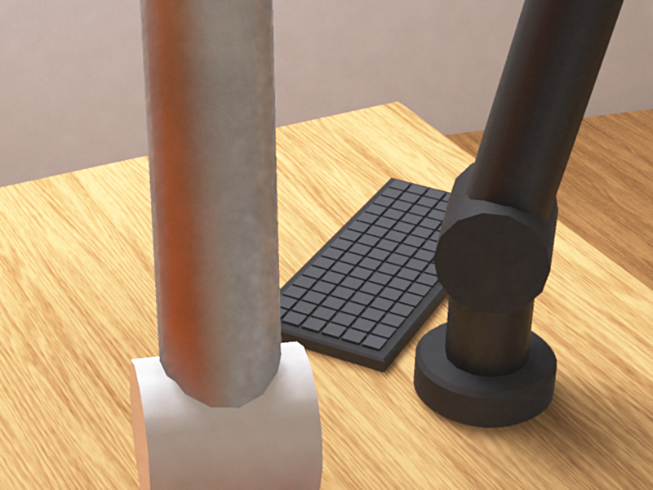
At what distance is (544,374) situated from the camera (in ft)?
4.174

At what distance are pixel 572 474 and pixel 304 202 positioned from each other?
0.471 m

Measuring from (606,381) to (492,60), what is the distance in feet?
7.133

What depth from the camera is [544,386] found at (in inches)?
49.87

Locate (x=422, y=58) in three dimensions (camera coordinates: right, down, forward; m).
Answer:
(0.204, -0.396, 3.378)

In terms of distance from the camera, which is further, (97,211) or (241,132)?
(97,211)

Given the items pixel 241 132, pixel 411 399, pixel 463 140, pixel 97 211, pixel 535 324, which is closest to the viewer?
pixel 241 132

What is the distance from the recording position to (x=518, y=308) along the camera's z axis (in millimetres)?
1213

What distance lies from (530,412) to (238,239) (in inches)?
18.42

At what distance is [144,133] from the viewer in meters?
3.255

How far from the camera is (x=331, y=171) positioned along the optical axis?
5.379ft

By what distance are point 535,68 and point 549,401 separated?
29.8 cm

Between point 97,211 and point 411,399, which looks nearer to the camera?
point 411,399

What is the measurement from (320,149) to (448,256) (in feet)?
1.640

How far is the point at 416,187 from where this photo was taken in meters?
1.578

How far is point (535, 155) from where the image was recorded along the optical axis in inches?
45.83

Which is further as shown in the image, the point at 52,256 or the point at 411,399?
the point at 52,256

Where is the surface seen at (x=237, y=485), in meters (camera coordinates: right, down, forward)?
(-0.051, 0.138, 0.915)

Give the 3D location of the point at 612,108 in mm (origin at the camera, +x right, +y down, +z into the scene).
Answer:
(648, -310, 3601)

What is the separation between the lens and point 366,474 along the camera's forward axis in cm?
121.2

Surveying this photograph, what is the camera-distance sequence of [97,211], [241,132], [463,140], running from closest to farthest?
[241,132], [97,211], [463,140]

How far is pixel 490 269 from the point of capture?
1201mm

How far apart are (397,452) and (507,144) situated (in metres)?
0.256
